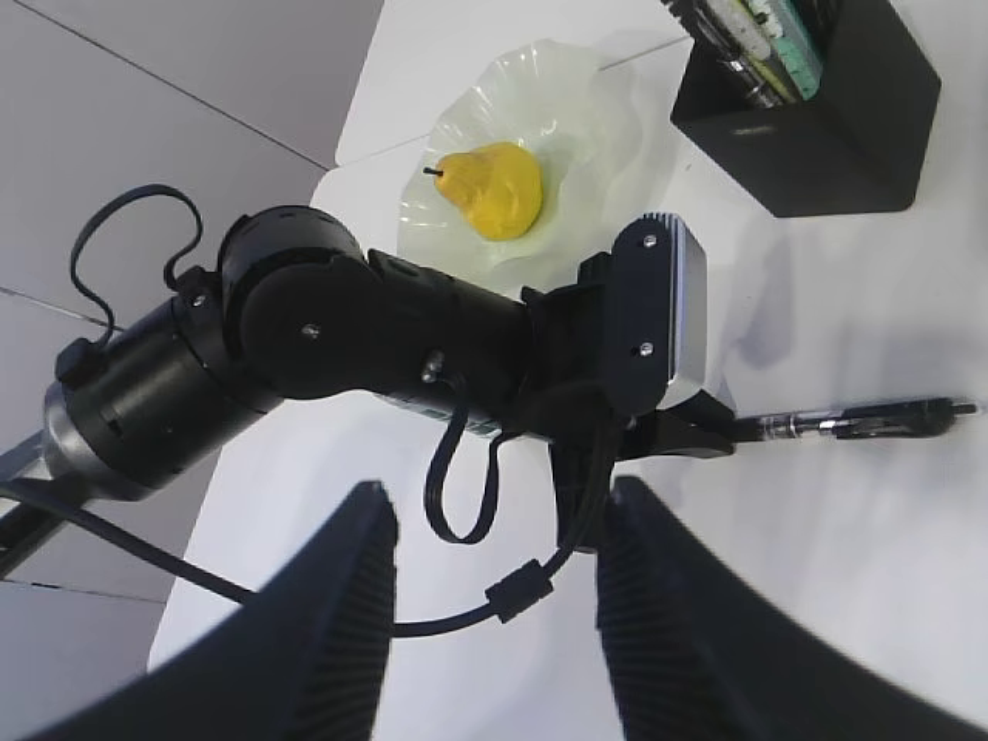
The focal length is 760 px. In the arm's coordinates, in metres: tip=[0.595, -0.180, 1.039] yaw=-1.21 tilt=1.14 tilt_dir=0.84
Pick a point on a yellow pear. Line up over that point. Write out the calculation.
Yellow pear: pixel (491, 189)
Going straight down, the gripper lands at: (976, 647)
Error right in the picture ≈ -0.210 m
Error up in the picture ≈ 0.329 m
Picture right, in the arm's axes = (cos(yaw), sin(yaw)) = (cos(-1.21), sin(-1.21)) = (0.353, -0.936)
Picture up, in the arm's axes = (-sin(yaw), cos(yaw)) = (0.936, 0.353)
Move = error right × picture right + error up × picture up = -0.210 × (0.353, -0.936) + 0.329 × (0.936, 0.353) = (0.234, 0.313) m
New position = tip + move = (0.595, -0.180) + (0.234, 0.313) = (0.829, 0.133) m
Distance to move = √(0.234² + 0.313²) = 0.391 m
Lined up before the move (within 0.02 m)? 0.391 ≥ 0.02, so no
